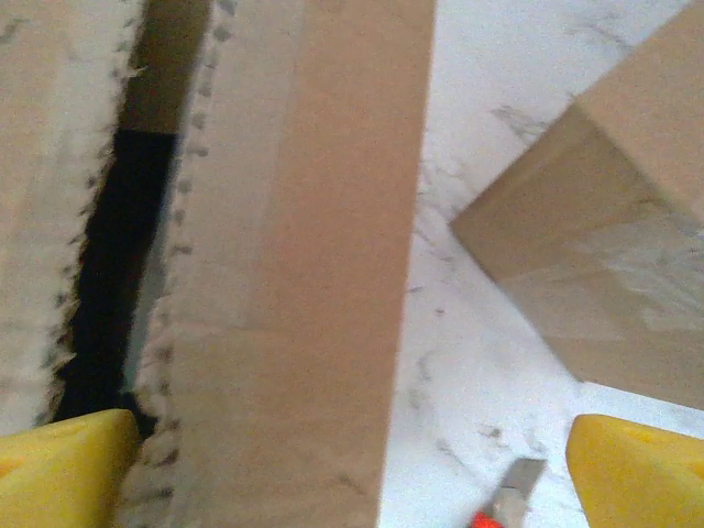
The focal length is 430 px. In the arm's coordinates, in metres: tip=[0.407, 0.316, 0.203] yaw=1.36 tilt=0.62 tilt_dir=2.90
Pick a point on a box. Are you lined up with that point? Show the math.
Box: pixel (587, 231)
Spot straight below the gripper: (349, 377)
Error right in the picture ≈ 0.090 m
Error up in the picture ≈ 0.062 m
Picture right, in the arm's axes = (cos(yaw), sin(yaw)) = (cos(1.36), sin(1.36)) = (0.209, 0.978)
Picture up, in the arm's axes = (-sin(yaw), cos(yaw)) = (-0.978, 0.209)
Move = error right * picture right + error up * picture up = 0.090 * (0.209, 0.978) + 0.062 * (-0.978, 0.209) = (-0.042, 0.101) m
New position = tip + move = (0.407, 0.316) + (-0.042, 0.101) = (0.365, 0.417) m
Distance to move = sqrt((-0.042)^2 + 0.101^2) = 0.109 m
Lined up (within 0.02 m)? 0.109 >= 0.02, so no
